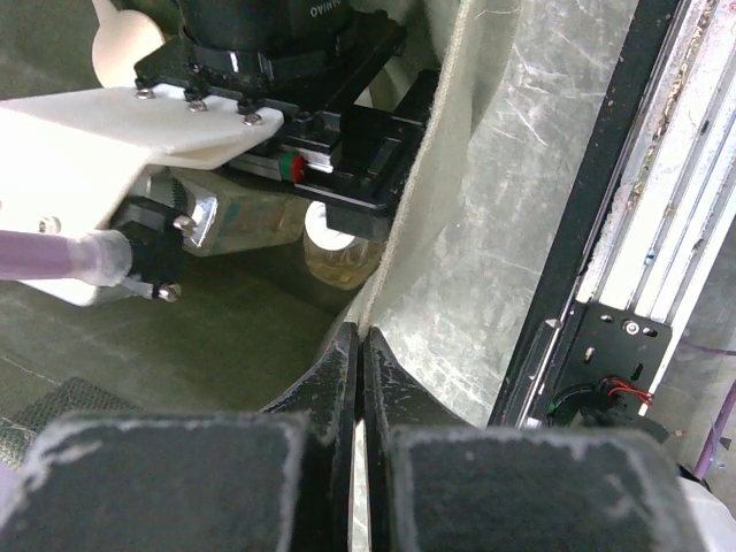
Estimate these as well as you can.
closest to cam between pixel [39, 254] and pixel [697, 367]?
A) pixel [697, 367] B) pixel [39, 254]
B
Quick one: depth of pixel [537, 406]?
A) 19.9 cm B) 40.5 cm C) 82.4 cm D) 167.4 cm
B
i need the depth for pixel [664, 354]
A) 37.5 cm B) 54.4 cm C) 78.9 cm D) 25.9 cm
A
How far does pixel [122, 161] lie from the point of view of this shot?
A) 5.4 cm B) 10.3 cm C) 19.6 cm
B
Can you tell how far pixel [473, 377] is from the camera?
A) 194.2 cm B) 41.7 cm C) 90.0 cm
B
